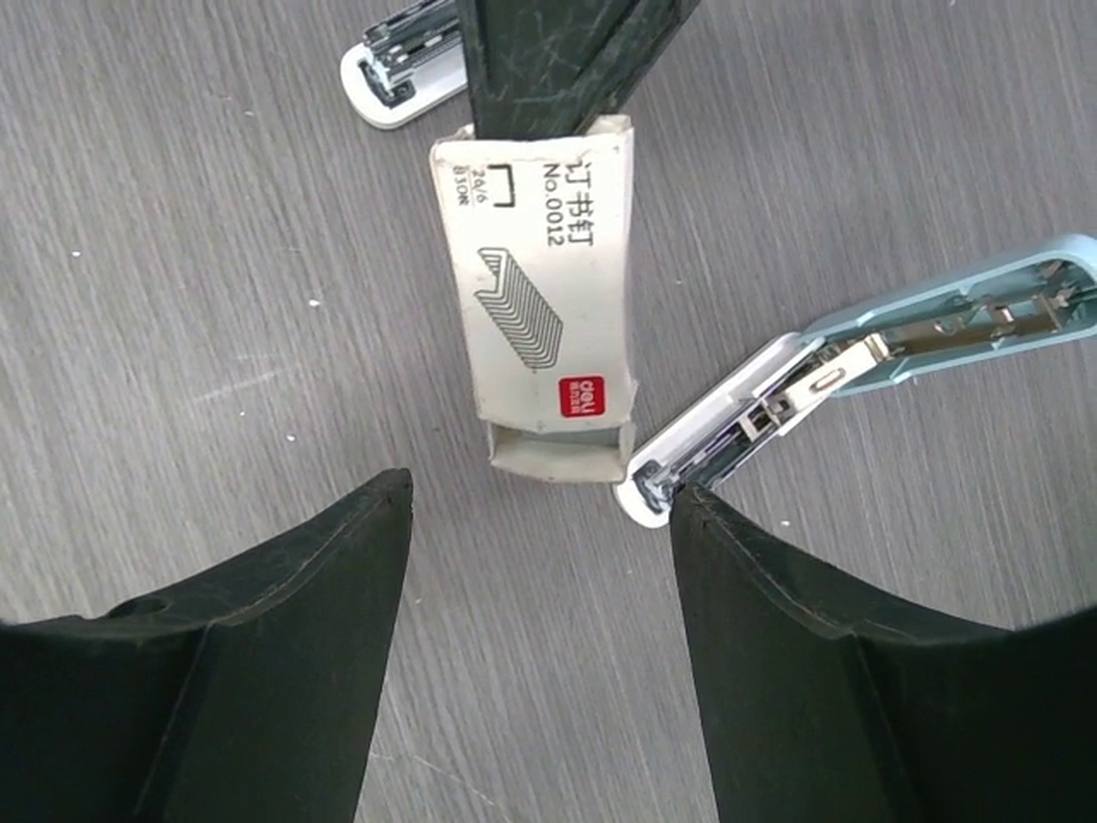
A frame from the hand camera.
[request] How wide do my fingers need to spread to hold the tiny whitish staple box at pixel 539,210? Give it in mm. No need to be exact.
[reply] 29 millimeters
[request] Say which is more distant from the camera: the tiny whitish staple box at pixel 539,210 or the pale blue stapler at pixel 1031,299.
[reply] The pale blue stapler
